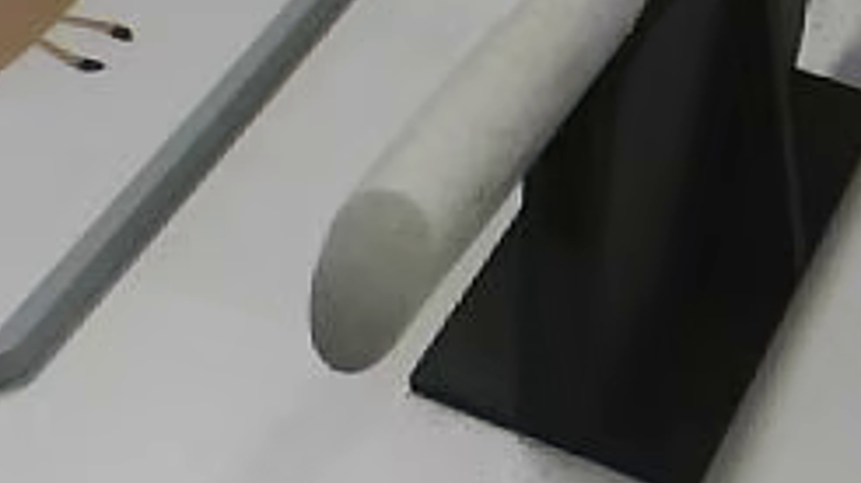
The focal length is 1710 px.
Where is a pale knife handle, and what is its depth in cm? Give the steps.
Pixel: (442, 180)
Edges: (452, 75), (544, 145)
Span in the image = sqrt((544 - 452)^2 + (145 - 75)^2) = 116 px
True span: about 1.9 cm
Depth = focal length * true span / span in the image = 1710 * 1.9 / 116 = 28.0 cm
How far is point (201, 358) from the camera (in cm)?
43.6
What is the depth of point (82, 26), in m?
0.497
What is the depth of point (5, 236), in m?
0.448
